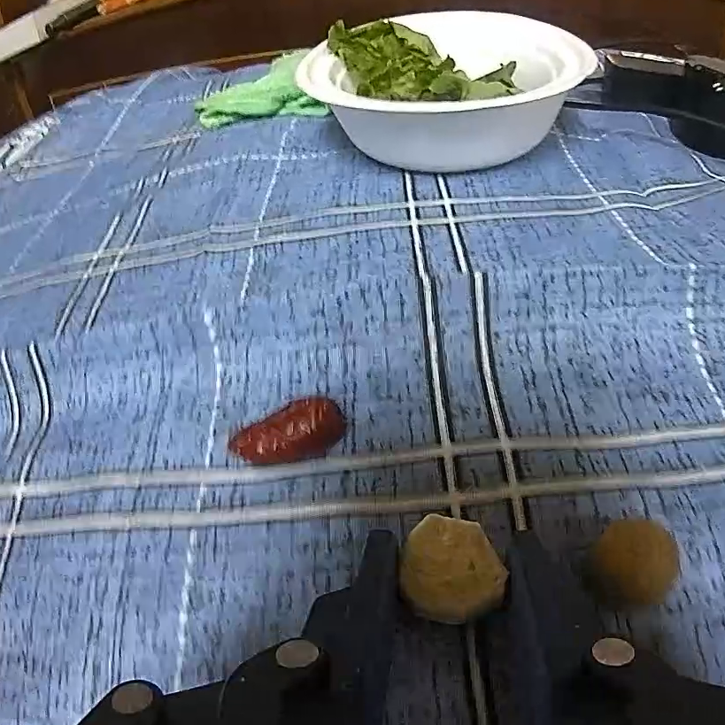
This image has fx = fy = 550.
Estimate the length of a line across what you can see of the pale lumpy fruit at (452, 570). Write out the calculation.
Real size ≈ 2.3 cm
Opposite edges: (442, 622), (463, 519)
Size in the image = √((463 − 442)² + (622 − 519)²) = 105 px
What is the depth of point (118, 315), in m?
0.187
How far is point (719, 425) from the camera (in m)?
0.150
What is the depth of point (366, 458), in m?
0.146
